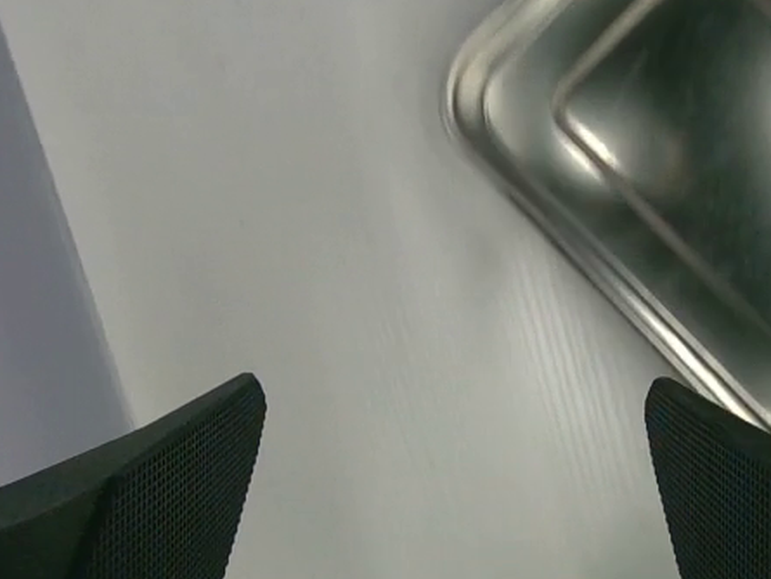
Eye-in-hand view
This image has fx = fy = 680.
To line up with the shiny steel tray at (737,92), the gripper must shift right.
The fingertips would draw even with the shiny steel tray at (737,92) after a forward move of 0.172 meters.
